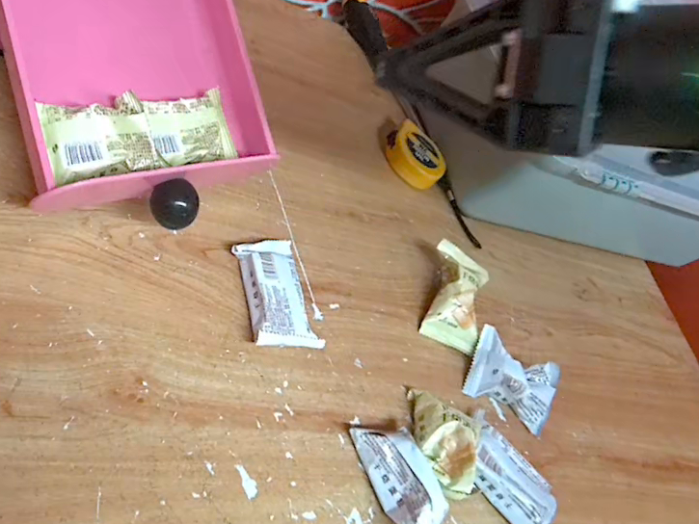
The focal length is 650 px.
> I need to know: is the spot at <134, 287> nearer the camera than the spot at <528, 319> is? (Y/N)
Y
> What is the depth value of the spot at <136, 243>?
The spot at <136, 243> lies at roughly 0.399 m from the camera.
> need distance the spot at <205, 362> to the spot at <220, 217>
The spot at <205, 362> and the spot at <220, 217> are 0.114 m apart.
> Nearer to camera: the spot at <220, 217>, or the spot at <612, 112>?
Comparing the spot at <220, 217> and the spot at <612, 112>, the smaller distance from the camera belongs to the spot at <612, 112>.
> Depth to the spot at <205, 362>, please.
The z-distance from the camera to the spot at <205, 362> is 0.389 m.
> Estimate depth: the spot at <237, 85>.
The spot at <237, 85> lies at roughly 0.438 m from the camera.
